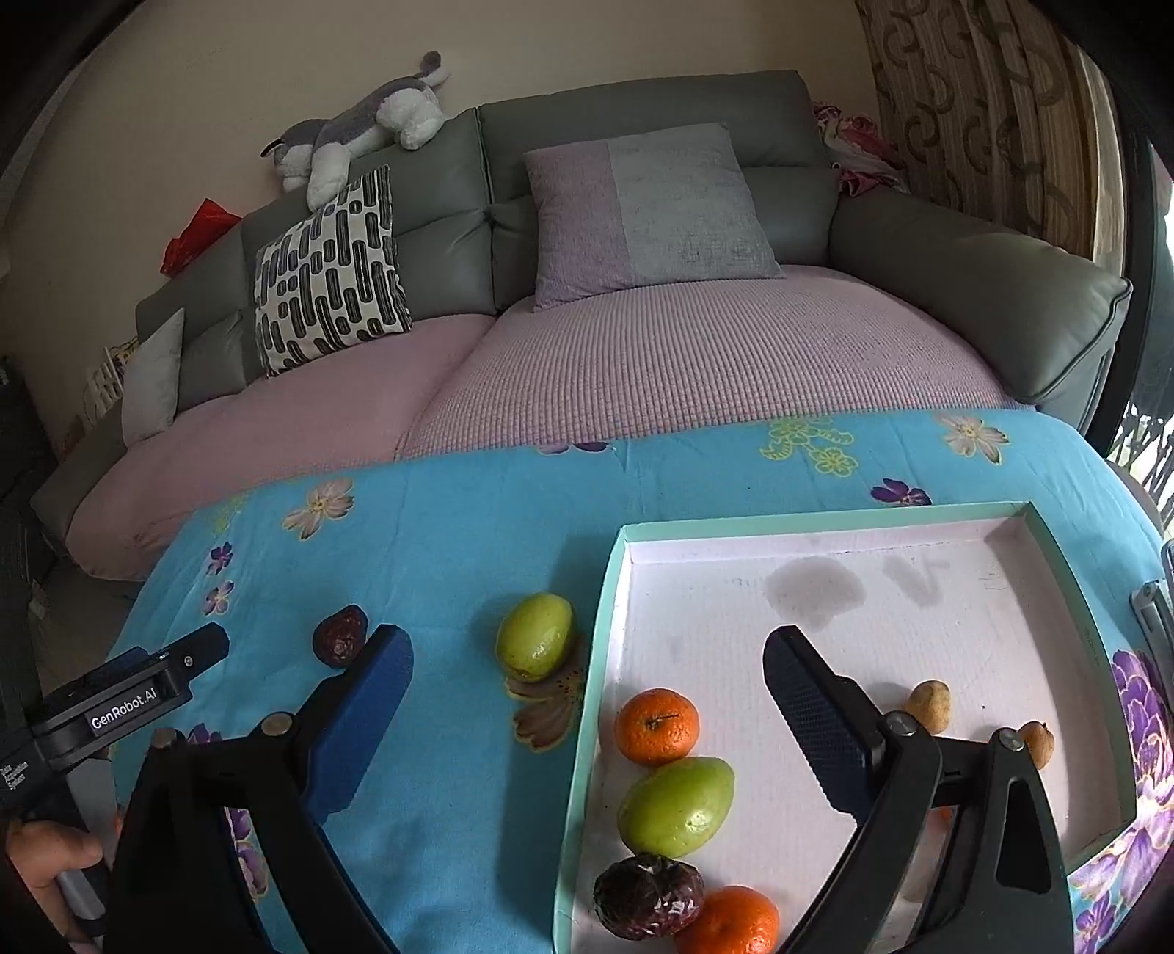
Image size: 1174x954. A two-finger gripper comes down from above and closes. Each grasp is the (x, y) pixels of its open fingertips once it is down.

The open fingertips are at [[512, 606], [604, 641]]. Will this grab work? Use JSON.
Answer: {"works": false, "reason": "blocked"}

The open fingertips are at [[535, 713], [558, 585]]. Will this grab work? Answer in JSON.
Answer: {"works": true}

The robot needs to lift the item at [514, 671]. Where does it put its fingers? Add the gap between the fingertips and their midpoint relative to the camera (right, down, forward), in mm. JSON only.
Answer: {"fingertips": [[508, 696], [558, 592]], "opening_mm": 68, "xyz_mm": [-27, 75, 236]}

